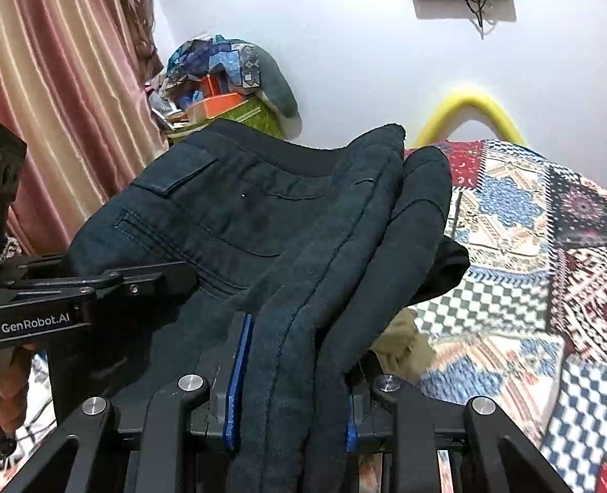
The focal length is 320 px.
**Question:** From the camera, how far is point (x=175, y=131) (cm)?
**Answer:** roughly 149.0 cm

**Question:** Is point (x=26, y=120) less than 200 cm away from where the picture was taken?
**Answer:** yes

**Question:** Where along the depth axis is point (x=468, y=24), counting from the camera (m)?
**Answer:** roughly 0.888 m

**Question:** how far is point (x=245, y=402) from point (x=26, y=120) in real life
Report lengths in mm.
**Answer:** roughly 1685 mm

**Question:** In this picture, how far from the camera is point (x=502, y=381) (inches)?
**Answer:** roughly 9.3 in

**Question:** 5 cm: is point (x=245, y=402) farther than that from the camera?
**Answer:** yes

